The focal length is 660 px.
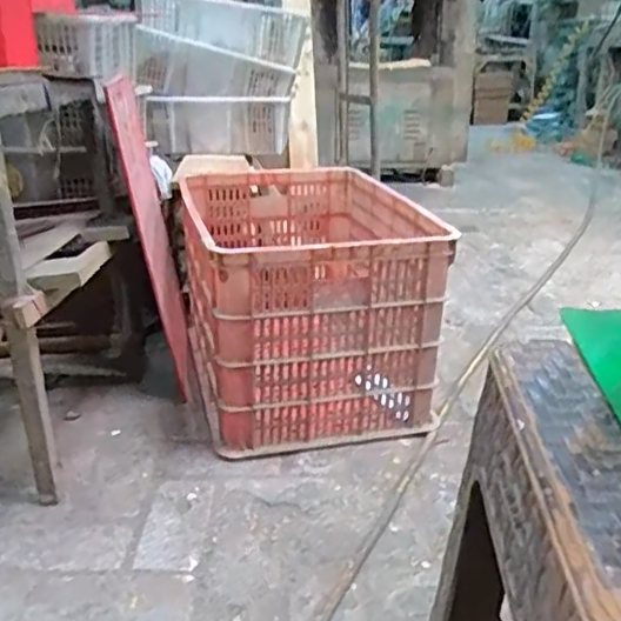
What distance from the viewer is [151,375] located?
1.420 metres

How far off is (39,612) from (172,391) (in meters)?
0.585

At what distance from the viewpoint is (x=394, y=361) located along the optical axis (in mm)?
1177

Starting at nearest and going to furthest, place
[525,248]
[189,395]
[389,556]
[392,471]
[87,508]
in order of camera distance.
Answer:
[389,556], [87,508], [392,471], [189,395], [525,248]

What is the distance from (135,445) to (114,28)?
911 mm

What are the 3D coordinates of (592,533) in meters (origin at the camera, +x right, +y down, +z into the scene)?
(0.121, 0.095, 0.284)

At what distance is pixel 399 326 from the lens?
3.766 ft

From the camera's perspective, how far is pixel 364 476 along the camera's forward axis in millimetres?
1131

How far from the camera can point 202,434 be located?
1.281 m

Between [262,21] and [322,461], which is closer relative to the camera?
[322,461]

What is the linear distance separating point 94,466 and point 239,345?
1.092 feet

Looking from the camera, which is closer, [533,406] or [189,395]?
[533,406]

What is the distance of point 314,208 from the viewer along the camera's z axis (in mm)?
1681

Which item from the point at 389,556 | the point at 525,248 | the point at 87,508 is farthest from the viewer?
the point at 525,248

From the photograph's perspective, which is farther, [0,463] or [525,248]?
[525,248]

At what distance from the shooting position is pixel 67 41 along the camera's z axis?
4.515ft

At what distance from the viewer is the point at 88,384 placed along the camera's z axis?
1433mm

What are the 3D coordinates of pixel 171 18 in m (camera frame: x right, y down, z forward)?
(-0.422, -0.886, 2.013)

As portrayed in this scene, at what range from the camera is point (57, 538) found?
3.177ft

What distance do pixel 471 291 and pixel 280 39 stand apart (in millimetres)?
946

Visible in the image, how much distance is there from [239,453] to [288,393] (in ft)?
0.450

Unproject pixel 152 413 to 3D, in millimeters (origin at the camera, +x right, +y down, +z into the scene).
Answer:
(-322, 209, 1349)

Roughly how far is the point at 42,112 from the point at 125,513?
63.0 cm
